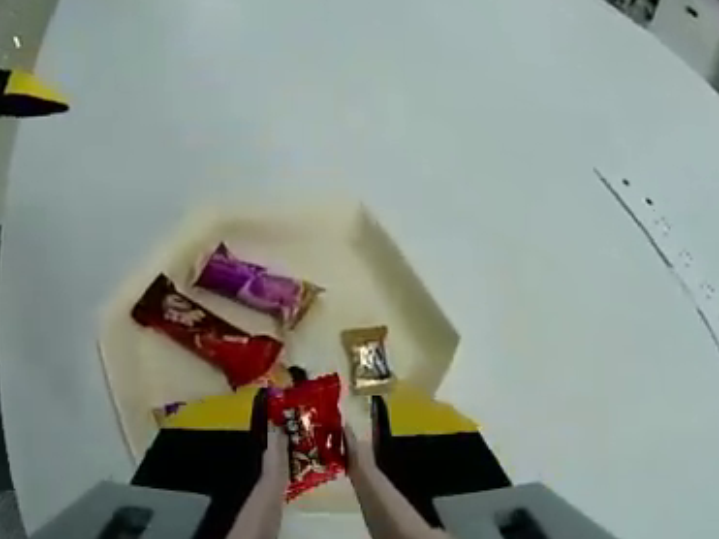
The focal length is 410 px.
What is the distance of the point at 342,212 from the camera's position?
283 millimetres

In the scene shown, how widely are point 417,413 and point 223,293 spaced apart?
0.19m

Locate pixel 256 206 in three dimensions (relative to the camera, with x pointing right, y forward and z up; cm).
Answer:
(-7.3, 28.1, 4.4)

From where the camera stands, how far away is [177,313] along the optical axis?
0.787 feet

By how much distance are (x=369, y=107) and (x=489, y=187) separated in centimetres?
14.4

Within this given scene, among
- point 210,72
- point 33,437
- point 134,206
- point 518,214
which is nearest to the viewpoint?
point 33,437

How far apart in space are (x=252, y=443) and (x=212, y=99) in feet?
1.25

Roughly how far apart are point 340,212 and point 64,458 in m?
0.26

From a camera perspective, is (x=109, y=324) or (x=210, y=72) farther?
(x=210, y=72)

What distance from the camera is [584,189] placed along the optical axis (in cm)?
35.7

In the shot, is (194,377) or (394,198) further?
(394,198)

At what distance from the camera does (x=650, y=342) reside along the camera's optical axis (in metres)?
0.28

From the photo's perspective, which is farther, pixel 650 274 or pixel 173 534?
pixel 650 274

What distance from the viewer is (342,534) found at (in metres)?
0.20

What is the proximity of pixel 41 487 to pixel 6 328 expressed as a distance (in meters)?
0.13

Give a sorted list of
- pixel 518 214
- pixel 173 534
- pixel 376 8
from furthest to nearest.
pixel 376 8 > pixel 518 214 > pixel 173 534

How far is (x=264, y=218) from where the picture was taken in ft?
0.93

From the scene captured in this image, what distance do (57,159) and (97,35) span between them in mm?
282

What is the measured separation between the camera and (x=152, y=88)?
379 mm

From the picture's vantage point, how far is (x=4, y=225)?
273 millimetres

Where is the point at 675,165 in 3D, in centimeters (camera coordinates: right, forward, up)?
(41.3, 40.1, 11.4)

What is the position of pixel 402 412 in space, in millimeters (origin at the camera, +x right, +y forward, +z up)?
(11, 95, -35)

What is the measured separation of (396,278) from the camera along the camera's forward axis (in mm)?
267
